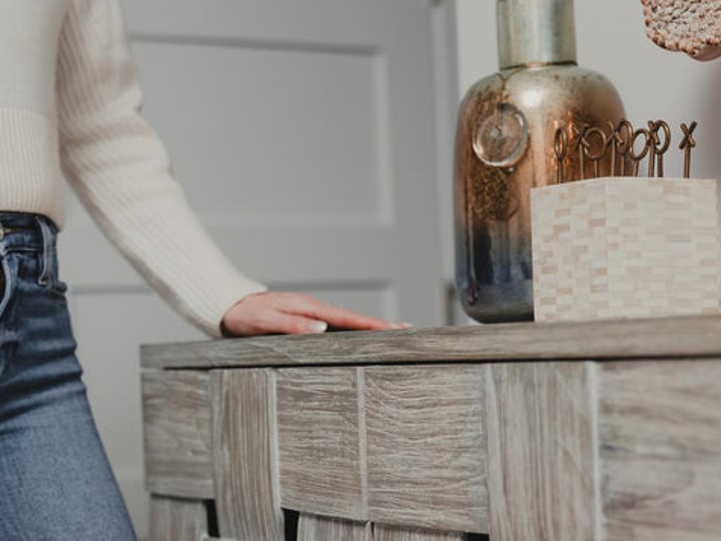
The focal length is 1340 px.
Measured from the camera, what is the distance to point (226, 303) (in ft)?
3.88

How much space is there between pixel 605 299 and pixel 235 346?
1.22 feet

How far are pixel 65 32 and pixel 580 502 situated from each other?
2.31 feet

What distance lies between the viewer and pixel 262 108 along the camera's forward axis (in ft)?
6.76

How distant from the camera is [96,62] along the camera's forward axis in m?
1.24

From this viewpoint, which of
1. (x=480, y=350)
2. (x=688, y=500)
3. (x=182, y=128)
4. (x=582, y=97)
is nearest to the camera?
(x=688, y=500)

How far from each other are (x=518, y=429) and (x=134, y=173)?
1.92 ft

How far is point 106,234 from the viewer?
1.29 meters

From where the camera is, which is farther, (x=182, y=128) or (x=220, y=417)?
(x=182, y=128)

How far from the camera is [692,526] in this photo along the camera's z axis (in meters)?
0.69

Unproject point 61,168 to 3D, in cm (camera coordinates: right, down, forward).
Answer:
(-28, -10, 128)

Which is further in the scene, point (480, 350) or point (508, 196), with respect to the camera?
point (508, 196)

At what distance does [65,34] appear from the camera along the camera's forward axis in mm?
1232

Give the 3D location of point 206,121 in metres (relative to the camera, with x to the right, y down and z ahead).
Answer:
(-0.23, -0.22, 2.00)

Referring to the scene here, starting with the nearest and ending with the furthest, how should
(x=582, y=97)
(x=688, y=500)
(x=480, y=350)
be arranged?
1. (x=688, y=500)
2. (x=480, y=350)
3. (x=582, y=97)

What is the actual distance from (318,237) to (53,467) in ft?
3.43

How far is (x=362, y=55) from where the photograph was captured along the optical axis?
217 cm

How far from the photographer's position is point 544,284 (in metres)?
0.90

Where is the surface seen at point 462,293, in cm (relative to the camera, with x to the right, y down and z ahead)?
(8, 2, 107)

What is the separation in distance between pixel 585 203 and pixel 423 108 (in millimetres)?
1359

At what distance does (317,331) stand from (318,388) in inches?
3.3

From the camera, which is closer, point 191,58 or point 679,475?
point 679,475

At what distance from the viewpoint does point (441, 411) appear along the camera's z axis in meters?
0.87
